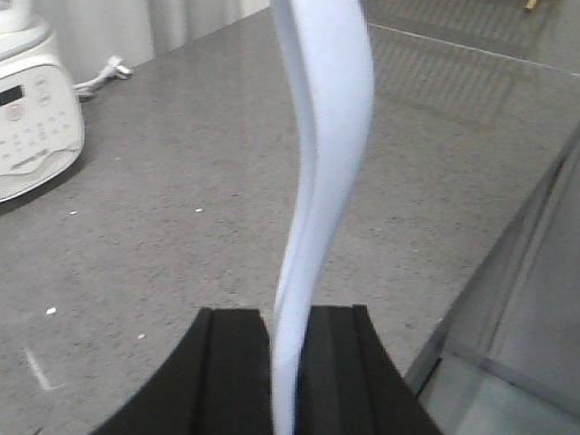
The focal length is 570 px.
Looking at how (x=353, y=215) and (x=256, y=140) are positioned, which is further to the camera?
(x=256, y=140)

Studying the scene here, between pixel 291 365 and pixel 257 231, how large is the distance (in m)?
0.52

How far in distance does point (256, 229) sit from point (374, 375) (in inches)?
20.83

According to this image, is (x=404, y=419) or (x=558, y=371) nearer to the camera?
(x=404, y=419)

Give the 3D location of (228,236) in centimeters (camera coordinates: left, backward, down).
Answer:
(6.5, -61.3, 2.1)

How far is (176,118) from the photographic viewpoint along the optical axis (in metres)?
0.81

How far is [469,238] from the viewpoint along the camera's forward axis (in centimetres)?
61.8

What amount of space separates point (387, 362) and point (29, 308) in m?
0.50

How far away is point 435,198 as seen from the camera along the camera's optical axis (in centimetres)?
67.3

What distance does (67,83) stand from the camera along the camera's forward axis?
62.6cm

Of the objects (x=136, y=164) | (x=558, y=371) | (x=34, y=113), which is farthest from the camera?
(x=558, y=371)

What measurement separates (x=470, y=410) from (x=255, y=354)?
134.5cm

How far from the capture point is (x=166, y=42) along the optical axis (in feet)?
3.24

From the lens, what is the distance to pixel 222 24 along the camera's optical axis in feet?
3.56

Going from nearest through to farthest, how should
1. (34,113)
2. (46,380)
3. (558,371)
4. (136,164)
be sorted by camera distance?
(46,380) → (34,113) → (136,164) → (558,371)

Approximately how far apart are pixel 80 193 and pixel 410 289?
0.39 m

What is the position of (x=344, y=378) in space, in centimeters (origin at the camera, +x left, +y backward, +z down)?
(-0.9, -9.6, 2.7)

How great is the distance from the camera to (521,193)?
2.239 ft

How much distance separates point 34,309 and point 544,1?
3.601 feet

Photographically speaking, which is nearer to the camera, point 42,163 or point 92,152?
point 42,163

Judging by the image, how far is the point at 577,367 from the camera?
4.063ft

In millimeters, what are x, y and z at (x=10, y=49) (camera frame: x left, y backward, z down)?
(280, -574, -169)

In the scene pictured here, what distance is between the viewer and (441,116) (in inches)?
32.45
